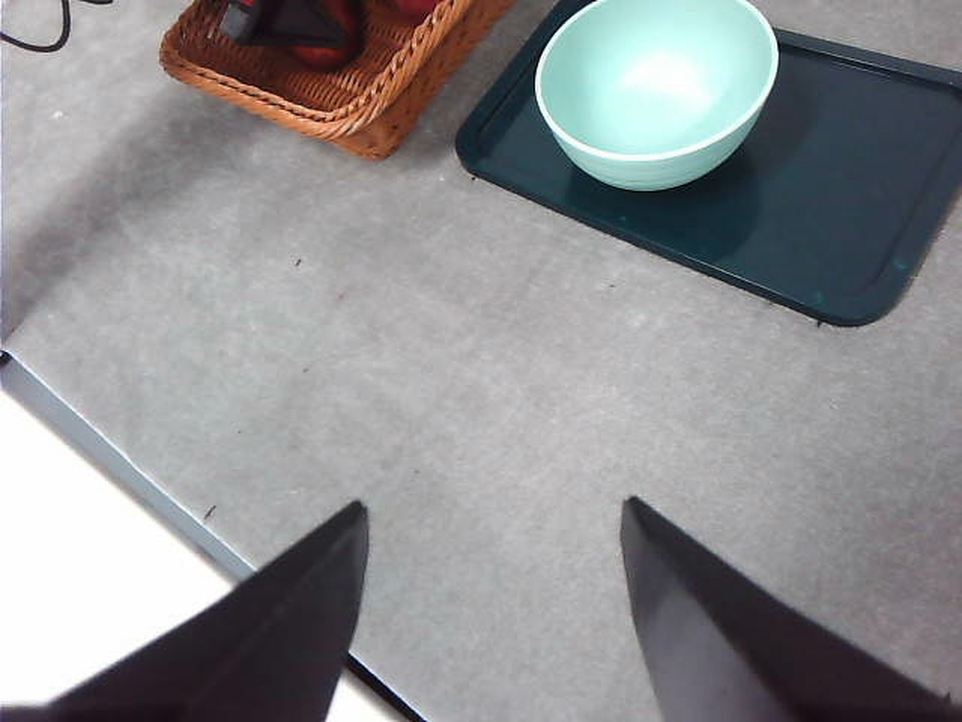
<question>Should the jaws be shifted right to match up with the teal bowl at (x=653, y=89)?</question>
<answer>yes</answer>
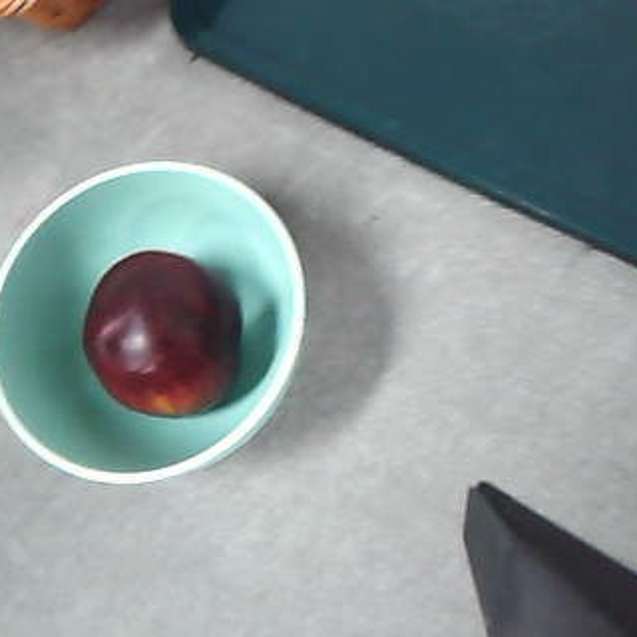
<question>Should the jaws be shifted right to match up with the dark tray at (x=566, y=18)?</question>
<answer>yes</answer>
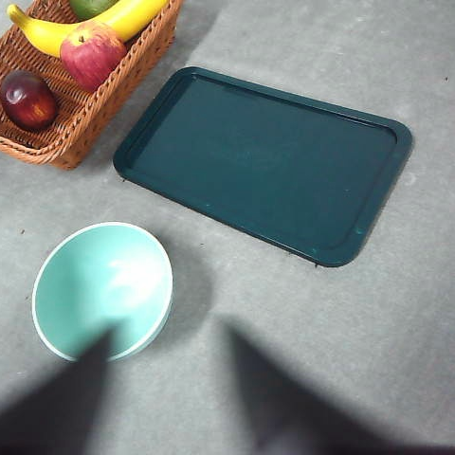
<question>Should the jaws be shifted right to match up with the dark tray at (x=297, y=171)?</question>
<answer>yes</answer>
